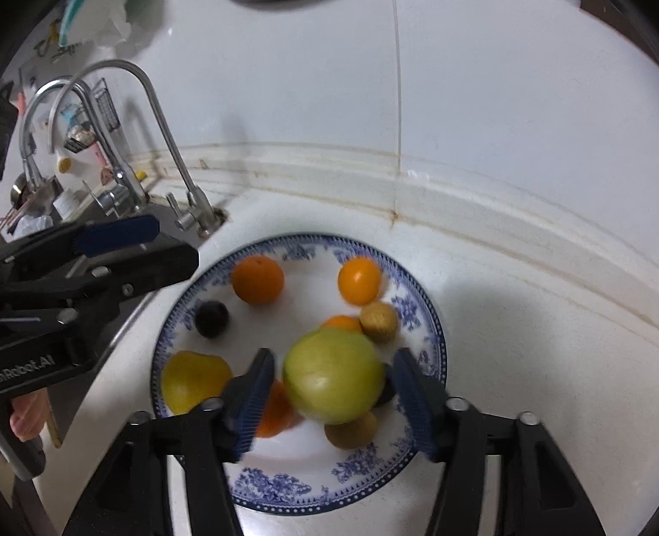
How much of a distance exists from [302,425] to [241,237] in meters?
0.203

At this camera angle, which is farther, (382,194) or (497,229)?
(382,194)

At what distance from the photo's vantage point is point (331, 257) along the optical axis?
22.1 centimetres

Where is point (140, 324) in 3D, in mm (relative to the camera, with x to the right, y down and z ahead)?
(-190, 53, 209)

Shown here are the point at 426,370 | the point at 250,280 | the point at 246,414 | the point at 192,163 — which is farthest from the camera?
the point at 192,163

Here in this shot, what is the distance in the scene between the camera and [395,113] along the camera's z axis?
0.641ft

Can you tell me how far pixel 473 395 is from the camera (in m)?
0.139

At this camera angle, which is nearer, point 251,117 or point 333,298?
point 333,298

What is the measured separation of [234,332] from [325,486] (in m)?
0.129

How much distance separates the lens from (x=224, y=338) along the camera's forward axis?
0.609ft

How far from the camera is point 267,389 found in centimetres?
9.8

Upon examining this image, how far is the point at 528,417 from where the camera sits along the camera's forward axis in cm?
5.7

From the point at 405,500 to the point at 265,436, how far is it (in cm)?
9.2

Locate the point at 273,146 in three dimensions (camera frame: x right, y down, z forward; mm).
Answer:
(-68, -147, 290)

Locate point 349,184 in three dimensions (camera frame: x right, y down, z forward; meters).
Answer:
(0.020, -0.087, 0.265)

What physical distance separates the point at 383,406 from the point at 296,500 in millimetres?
77

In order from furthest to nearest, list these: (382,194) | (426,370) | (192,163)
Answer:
(192,163) > (382,194) > (426,370)

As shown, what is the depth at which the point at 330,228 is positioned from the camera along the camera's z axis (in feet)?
0.861

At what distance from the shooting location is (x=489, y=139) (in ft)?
0.545

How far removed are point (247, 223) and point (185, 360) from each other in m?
0.189

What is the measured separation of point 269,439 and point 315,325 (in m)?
0.087

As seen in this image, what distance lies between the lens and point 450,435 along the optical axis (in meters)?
0.061
